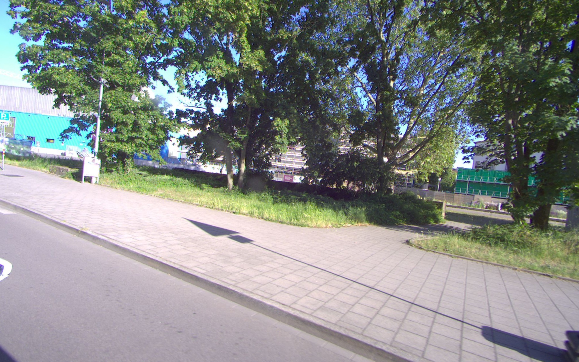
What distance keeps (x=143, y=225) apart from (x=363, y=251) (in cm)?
517

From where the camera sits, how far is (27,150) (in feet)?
124

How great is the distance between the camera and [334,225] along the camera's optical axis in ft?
33.1

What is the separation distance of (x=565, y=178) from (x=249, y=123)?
13.2 meters

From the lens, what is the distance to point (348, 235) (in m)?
8.71

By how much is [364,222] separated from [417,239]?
9.19 feet

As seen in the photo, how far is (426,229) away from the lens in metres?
12.0

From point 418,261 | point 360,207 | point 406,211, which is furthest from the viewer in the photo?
point 406,211

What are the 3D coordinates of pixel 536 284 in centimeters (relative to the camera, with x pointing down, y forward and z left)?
(176, 571, -472)

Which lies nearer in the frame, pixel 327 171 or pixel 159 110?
pixel 159 110

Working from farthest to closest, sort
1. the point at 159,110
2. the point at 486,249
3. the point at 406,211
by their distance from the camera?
the point at 159,110 → the point at 406,211 → the point at 486,249

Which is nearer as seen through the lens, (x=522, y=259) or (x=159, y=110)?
(x=522, y=259)

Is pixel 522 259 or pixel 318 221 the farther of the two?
pixel 318 221

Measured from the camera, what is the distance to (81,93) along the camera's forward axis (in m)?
14.8

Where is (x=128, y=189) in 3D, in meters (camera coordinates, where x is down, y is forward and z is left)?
(0.01, 13.89, 7.56)

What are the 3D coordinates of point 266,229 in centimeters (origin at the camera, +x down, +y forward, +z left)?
(107, 817, 66)

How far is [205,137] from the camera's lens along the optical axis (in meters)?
18.7

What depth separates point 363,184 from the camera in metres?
17.7

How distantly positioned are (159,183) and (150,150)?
6.87 ft

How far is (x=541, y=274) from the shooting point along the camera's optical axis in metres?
6.47

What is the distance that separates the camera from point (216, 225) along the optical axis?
806cm

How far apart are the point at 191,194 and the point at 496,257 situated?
40.3 feet

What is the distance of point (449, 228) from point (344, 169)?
6075mm
